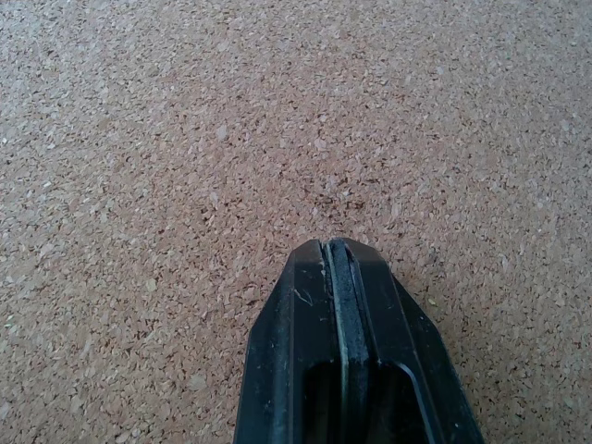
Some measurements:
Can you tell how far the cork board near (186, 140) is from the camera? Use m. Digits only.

0.120

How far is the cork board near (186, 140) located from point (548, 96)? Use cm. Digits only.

13.1

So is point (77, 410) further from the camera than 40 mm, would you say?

Yep

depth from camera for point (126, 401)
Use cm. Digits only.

9.0

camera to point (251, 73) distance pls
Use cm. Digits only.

13.1

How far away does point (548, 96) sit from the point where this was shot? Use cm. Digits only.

13.2

